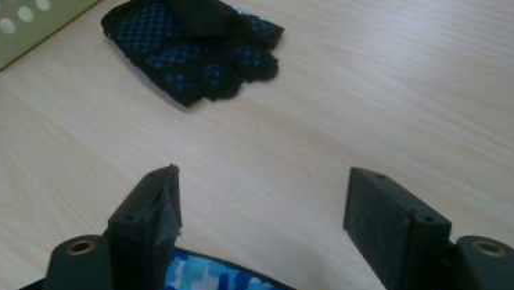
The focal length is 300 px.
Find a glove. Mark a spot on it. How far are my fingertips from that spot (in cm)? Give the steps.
Where the fingertips would meet: pixel (258, 184), depth ≈ 11.2 cm
Glove: pixel (197, 45), depth ≈ 20.2 cm
Ahead = object depth − fingertip depth = 20.2 − 11.2 = 9.0 cm
Right of the fingertips ≈ -3.4 cm
Down from the fingertips ≈ -8.8 cm
Straight-line distance = √(ahead² + right² + down²) = √(9.0² + (-3.4)² + (-8.8)²) = 13.0 cm
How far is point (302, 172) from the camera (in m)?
0.157
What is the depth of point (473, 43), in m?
0.194
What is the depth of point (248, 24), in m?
0.206
